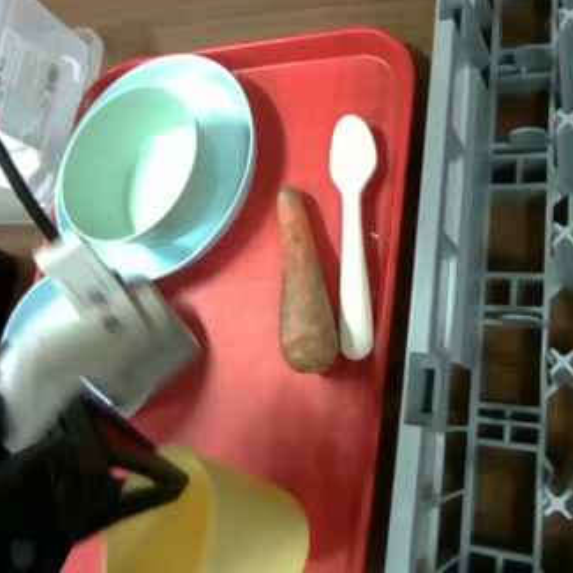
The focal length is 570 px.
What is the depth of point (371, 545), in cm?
32.0
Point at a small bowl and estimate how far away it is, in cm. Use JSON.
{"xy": [133, 148], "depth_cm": 44.7}
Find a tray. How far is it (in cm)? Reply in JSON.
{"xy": [281, 422], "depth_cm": 36.0}
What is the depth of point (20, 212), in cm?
49.4
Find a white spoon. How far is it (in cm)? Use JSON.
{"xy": [351, 143], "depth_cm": 38.2}
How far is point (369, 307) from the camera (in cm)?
35.1
